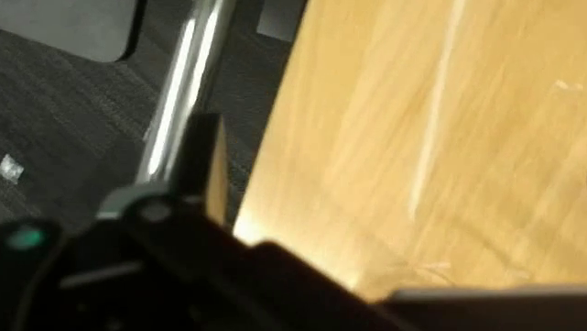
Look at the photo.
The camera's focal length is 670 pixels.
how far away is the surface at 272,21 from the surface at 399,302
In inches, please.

approximately 43.6 inches

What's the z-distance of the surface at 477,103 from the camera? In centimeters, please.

approximately 27.3 centimeters

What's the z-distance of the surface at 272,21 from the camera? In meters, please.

approximately 1.161 meters

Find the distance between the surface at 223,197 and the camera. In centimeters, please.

approximately 14.0 centimeters

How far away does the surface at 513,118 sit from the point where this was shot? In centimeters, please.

approximately 27.0 centimeters

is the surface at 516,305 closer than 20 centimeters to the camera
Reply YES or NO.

YES

